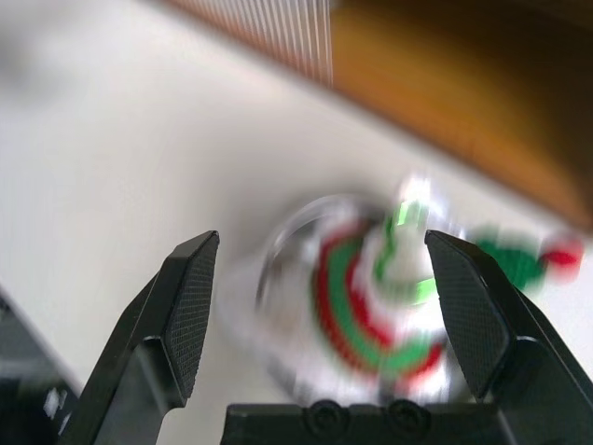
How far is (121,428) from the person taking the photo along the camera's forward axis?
6.1 cm

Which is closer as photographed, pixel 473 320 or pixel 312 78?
pixel 473 320

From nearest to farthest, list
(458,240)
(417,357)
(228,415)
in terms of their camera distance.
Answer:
(228,415)
(458,240)
(417,357)

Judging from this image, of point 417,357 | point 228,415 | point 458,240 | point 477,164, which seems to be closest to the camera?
point 228,415

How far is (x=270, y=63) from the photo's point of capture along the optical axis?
1.088ft

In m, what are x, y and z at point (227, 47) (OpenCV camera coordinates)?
(-0.067, -0.170, 0.353)

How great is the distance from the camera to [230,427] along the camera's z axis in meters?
0.060

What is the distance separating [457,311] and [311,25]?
0.253 meters

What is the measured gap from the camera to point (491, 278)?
0.263ft

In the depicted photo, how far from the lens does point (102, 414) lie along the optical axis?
0.057 meters

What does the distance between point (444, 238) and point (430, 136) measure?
0.639ft

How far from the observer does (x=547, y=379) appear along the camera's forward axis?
2.57 inches

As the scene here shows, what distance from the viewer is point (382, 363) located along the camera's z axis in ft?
0.611

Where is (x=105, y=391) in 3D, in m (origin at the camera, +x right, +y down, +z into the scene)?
(-0.032, 0.028, 0.060)

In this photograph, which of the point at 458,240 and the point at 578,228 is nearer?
the point at 458,240

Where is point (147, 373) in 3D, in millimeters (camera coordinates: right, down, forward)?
(-28, 28, 68)

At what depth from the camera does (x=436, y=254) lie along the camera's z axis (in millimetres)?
106

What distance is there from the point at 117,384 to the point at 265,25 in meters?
0.316

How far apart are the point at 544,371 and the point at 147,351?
72 mm

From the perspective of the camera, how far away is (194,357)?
0.084m

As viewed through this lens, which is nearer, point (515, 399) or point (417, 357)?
point (515, 399)
